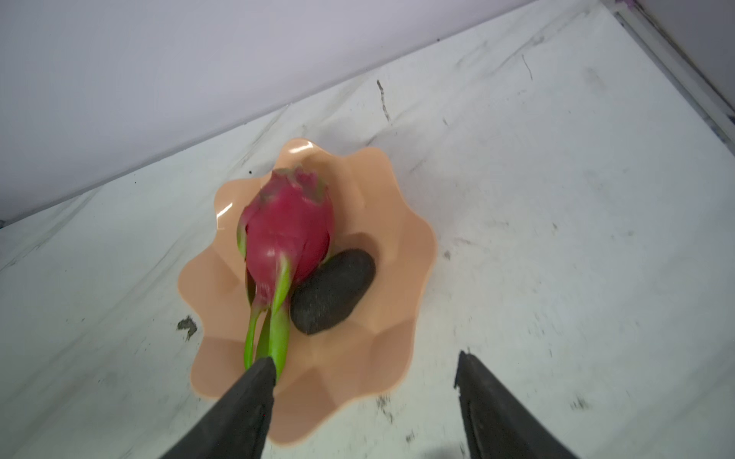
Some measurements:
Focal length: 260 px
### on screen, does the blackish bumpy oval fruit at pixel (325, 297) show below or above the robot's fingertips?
The blackish bumpy oval fruit at pixel (325, 297) appears above the robot's fingertips in the shot.

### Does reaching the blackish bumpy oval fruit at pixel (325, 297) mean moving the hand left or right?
For the blackish bumpy oval fruit at pixel (325, 297), it's left.

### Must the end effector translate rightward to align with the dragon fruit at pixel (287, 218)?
No.

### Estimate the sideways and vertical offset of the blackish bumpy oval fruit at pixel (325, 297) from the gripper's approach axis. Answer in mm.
The sideways and vertical offset from the gripper's axis to the blackish bumpy oval fruit at pixel (325, 297) is 36 mm to the left and 74 mm down.

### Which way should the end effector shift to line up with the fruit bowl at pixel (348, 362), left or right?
Left, that's it.

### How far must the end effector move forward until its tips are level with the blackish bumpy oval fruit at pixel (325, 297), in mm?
About 123 mm.

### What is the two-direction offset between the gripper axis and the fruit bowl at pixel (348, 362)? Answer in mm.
To center the fruit bowl at pixel (348, 362) on the tool axis, the gripper moves 14 mm to the left and 122 mm down.

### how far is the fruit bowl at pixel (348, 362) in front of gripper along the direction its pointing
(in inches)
That'd be 3.8 in.

